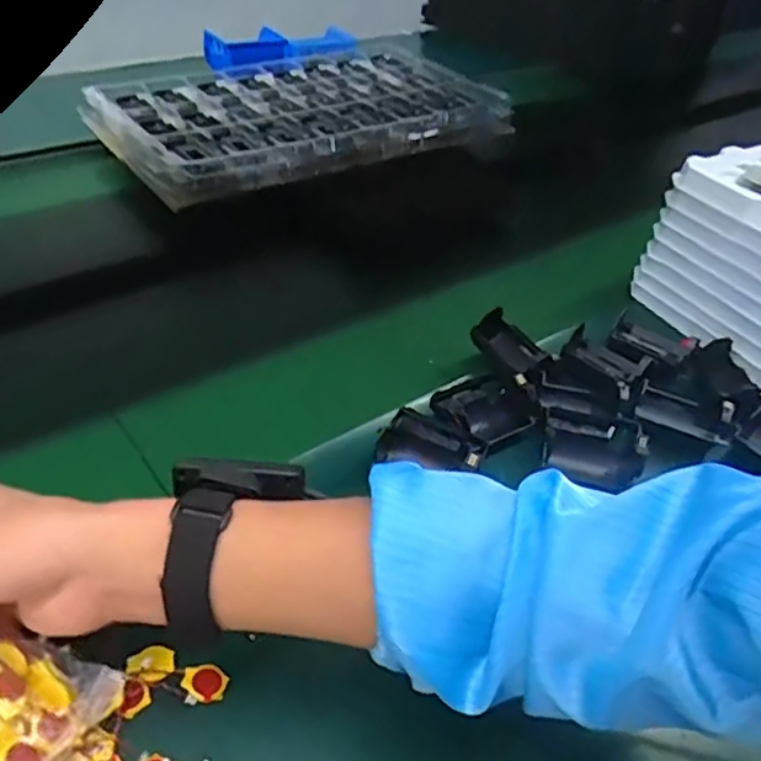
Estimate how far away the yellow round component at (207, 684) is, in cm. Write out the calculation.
Edge pixels: (179, 683), (229, 683)
Real size ≈ 2.7 cm
Size in the image = 229 − 179 = 50 px
Focal length ≈ 700 px
Distance from the camera = focal length × real size / size in the image = 700 × 2.7 / 50 = 37.8 cm
